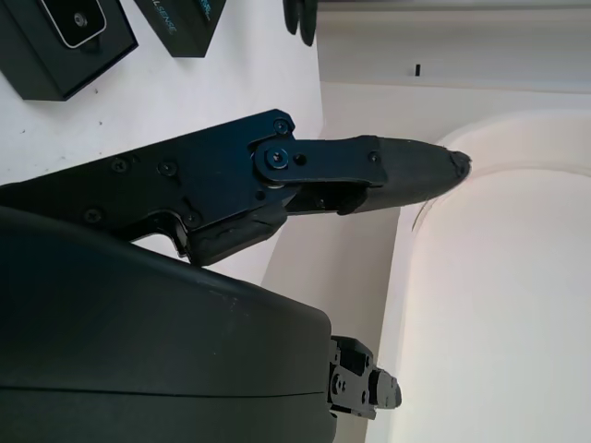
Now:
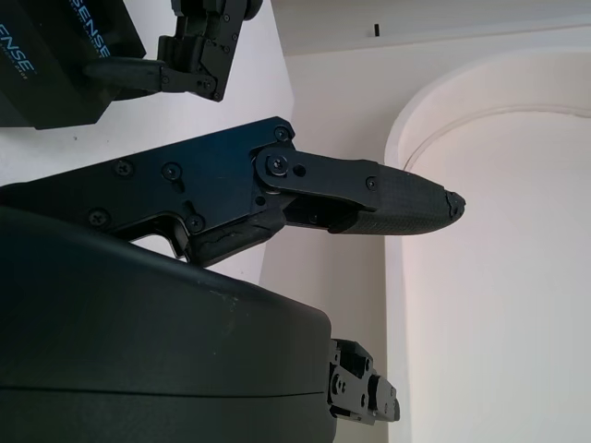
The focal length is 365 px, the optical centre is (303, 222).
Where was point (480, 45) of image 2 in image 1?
[519, 98]
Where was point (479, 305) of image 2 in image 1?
[481, 358]
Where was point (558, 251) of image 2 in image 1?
[572, 316]
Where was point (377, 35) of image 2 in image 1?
[417, 75]
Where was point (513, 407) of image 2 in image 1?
out of view
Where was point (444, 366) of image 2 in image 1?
[434, 416]
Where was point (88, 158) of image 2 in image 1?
[109, 142]
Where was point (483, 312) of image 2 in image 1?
[483, 366]
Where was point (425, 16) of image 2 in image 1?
[468, 63]
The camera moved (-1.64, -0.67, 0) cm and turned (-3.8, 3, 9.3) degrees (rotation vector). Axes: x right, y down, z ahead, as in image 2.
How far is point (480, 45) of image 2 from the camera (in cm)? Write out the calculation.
Same point in image 1: (519, 98)
Lens distortion: small
Without the rotation = (519, 98) rotated by (3.8, -3, -9.3) degrees = (475, 42)
Shift in x = 475 - 480 = -5 px, too small to triangulate
Depth by eye ≈ 124.6 cm
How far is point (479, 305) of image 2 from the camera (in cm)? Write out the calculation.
Same point in image 1: (481, 358)
Lens distortion: small
Without the rotation = (481, 358) rotated by (3.8, -3, -9.3) degrees = (472, 301)
Shift in x = 472 - 479 = -7 px, too small to triangulate
Depth by eye ≈ 78.0 cm
